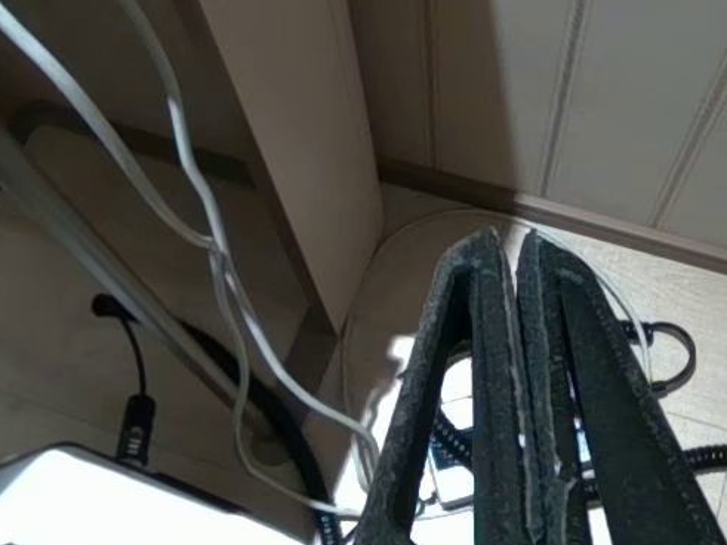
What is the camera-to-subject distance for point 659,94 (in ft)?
2.832

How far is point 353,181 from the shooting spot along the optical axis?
3.455 feet

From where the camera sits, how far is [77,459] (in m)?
0.894

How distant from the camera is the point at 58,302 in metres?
1.286

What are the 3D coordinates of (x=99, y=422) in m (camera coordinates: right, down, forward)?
(-0.327, 0.188, 1.218)

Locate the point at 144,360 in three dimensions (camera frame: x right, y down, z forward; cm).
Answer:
(-27.8, 11.3, 124.5)

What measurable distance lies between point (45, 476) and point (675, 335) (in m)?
0.712

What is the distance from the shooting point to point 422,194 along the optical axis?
1.284 meters

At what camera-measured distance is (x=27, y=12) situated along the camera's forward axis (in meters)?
0.432

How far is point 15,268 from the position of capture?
4.307ft

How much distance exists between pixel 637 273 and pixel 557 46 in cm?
40.8

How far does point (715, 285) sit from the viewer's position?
3.764 feet

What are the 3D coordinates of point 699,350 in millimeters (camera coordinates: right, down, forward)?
(399, 92, 1123)

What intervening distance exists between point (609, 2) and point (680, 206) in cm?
34.6

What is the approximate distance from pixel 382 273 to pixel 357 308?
0.057 meters

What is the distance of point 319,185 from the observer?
915mm
